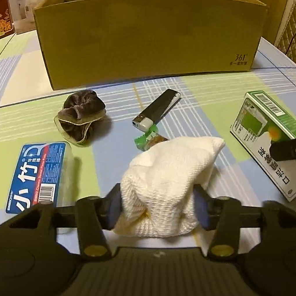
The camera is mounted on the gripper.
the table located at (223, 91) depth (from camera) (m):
0.31
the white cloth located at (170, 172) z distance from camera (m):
0.13
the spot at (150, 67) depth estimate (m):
0.30
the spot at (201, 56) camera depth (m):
0.30
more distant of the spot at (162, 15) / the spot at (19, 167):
spot at (162, 15)
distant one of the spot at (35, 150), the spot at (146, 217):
spot at (35, 150)
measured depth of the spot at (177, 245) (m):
0.17
